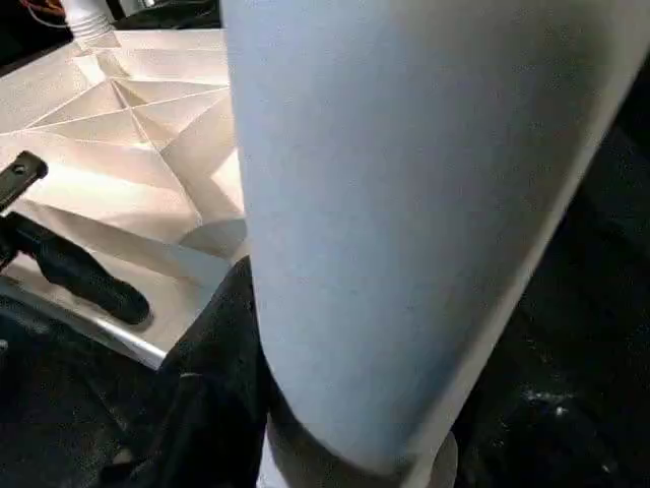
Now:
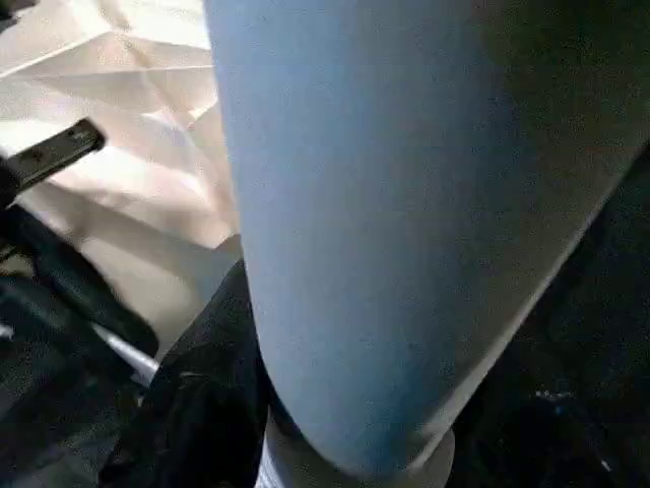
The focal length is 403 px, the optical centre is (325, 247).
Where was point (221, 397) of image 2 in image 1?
on the gripper
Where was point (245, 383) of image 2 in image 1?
on the gripper
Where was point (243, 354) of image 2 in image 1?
on the gripper
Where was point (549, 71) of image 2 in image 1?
on the gripper
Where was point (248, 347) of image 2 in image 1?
on the gripper
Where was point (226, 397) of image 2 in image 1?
on the gripper
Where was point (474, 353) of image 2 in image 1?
on the gripper
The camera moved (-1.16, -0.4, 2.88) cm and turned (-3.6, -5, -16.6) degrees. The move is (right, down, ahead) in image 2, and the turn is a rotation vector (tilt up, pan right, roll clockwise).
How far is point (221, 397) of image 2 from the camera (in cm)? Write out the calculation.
In image 1: it moves with the camera, so can't triangulate
Depth by eye ≈ 6.3 cm
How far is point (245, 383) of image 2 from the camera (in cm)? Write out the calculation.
In image 1: it moves with the camera, so can't triangulate
Depth by eye ≈ 6.6 cm
